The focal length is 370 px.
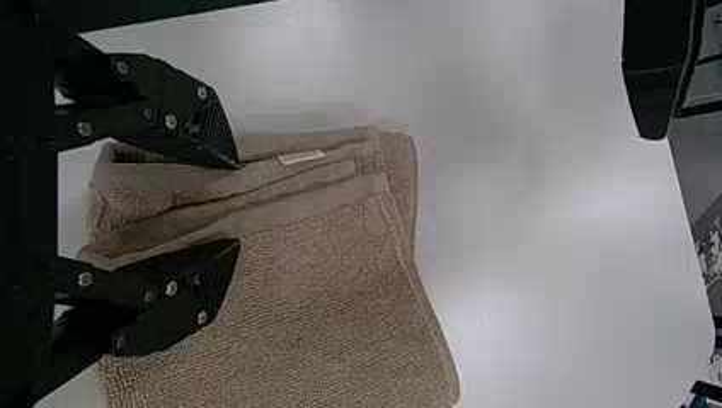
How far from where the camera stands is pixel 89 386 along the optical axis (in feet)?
0.612

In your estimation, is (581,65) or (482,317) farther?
(581,65)

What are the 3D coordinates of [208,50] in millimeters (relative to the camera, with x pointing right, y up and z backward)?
(-94, 91, -220)

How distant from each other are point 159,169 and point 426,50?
0.721ft

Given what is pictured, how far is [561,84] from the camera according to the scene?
38.9 cm

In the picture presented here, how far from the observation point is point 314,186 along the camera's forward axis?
0.750 ft

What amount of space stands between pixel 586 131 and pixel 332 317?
1.159 feet

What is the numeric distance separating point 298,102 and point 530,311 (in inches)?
11.29

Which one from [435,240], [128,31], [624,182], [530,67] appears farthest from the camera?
[624,182]

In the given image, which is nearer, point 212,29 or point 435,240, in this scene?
point 212,29

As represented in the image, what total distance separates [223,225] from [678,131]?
3.039 metres

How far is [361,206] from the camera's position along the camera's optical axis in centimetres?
24.1

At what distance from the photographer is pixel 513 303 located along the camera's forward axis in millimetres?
343

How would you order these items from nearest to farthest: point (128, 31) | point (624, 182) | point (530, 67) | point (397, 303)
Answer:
1. point (128, 31)
2. point (397, 303)
3. point (530, 67)
4. point (624, 182)

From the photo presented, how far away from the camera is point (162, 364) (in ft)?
0.615

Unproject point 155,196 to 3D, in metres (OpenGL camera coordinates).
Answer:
(-0.106, 0.003, -0.185)

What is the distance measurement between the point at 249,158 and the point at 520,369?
30.8 centimetres

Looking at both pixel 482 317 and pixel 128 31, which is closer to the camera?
pixel 128 31

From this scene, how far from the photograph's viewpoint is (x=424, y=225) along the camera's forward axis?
0.295 meters

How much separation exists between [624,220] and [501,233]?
0.214 meters

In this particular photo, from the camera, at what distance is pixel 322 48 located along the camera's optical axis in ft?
0.839

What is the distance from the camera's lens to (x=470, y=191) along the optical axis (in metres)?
0.320

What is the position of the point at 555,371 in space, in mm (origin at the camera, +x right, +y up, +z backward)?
(191, -171, -370)
